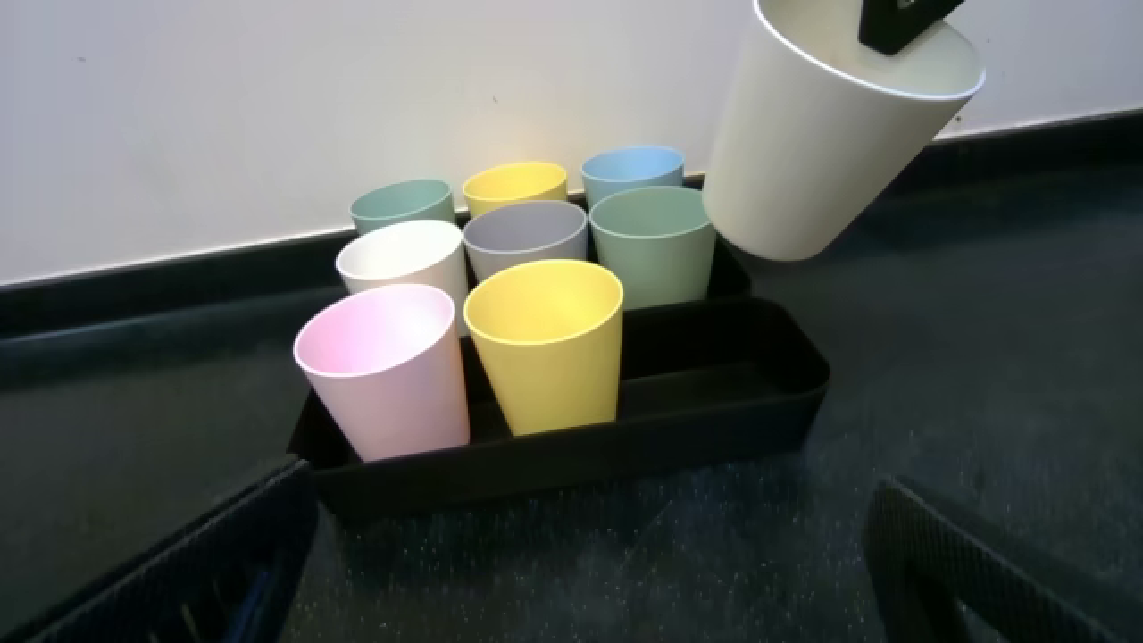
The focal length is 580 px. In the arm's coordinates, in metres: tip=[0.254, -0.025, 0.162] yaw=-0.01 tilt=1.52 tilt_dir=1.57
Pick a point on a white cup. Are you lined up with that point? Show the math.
White cup: at (831, 124)
Where the gripper would land if it went straight down: below the image
Offset right in the image ≈ 0.082 m
Offset up in the image ≈ 0.127 m
Image right, in the arm's axes = (cos(yaw), sin(yaw)) = (cos(-0.01), sin(-0.01)) = (1.000, -0.010)
Image up, in the arm's axes = (-sin(yaw), cos(yaw)) = (0.010, 1.000)
Move = offset right · image right + offset up · image up = 0.082 · (1.000, -0.010) + 0.127 · (0.010, 1.000) = (0.083, 0.126) m
New position = tip + move = (0.254, -0.025) + (0.083, 0.126) = (0.337, 0.101) m
Distance to move = √(0.083² + 0.126²) = 0.151 m
Lined up (within 0.02 m)? 0.151 ≥ 0.02, so no
